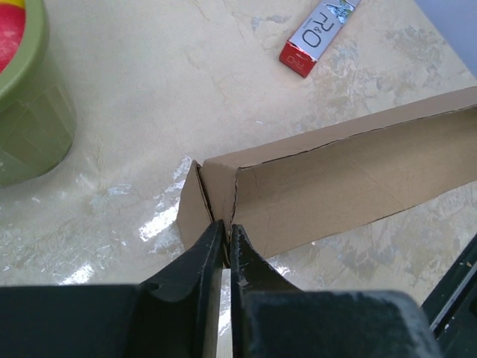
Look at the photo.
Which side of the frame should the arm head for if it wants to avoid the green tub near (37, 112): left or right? right
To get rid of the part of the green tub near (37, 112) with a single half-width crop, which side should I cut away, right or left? left
